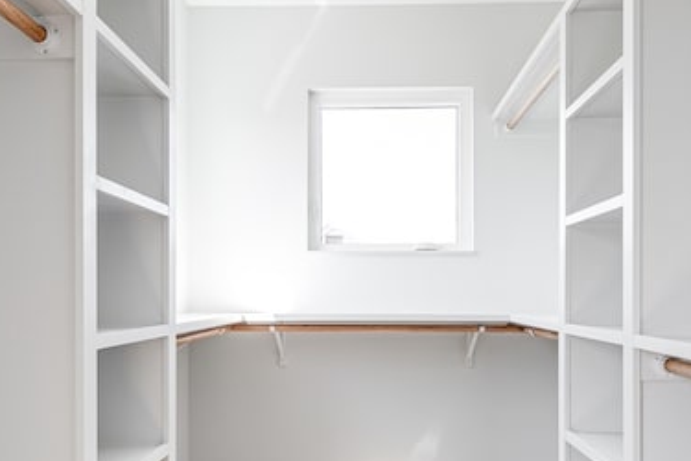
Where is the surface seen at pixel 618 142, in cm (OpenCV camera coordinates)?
(76, -24, 182)

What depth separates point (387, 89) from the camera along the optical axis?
9.69 ft

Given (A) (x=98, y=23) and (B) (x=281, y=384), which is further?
(B) (x=281, y=384)

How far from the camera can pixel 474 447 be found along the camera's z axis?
279 cm

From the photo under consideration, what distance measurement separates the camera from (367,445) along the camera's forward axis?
2810mm

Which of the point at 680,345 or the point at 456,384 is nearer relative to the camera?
the point at 680,345

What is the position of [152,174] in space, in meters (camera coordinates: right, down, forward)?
(-0.48, -0.14, 1.65)

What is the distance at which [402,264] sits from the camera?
2874mm

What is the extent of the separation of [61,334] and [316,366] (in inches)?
72.9

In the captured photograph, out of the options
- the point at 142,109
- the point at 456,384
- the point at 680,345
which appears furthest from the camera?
the point at 456,384

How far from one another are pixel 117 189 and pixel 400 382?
186cm

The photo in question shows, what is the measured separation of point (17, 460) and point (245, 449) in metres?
1.86

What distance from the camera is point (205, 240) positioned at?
9.52ft

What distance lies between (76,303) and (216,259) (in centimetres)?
180

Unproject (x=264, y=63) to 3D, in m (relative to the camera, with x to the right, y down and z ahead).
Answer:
(-0.36, -0.73, 2.97)

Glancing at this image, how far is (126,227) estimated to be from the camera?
163 cm

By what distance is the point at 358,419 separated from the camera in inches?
111

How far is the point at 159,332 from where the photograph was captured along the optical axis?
1.48m

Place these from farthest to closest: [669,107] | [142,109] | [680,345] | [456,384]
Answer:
[456,384]
[142,109]
[669,107]
[680,345]

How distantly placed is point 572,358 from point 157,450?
1.11 metres

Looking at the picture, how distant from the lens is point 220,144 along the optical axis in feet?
9.68

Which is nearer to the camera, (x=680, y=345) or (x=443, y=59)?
(x=680, y=345)

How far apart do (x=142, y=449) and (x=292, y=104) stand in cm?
181
